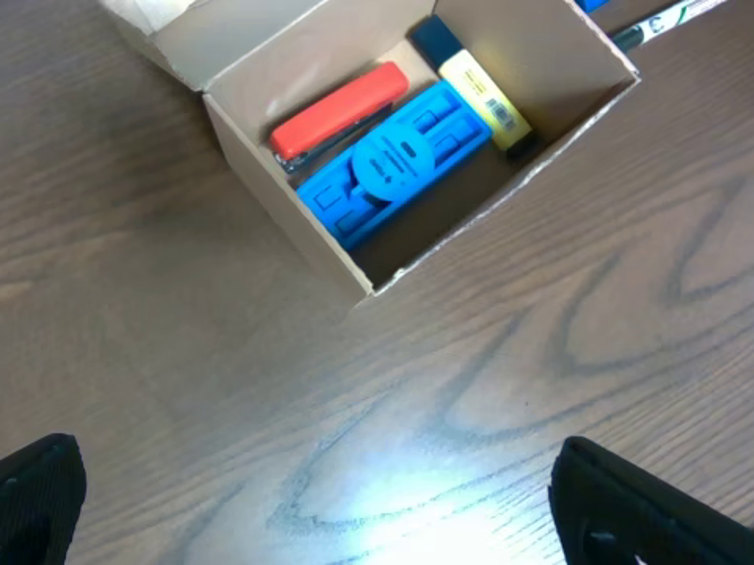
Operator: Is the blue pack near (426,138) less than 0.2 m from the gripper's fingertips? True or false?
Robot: false
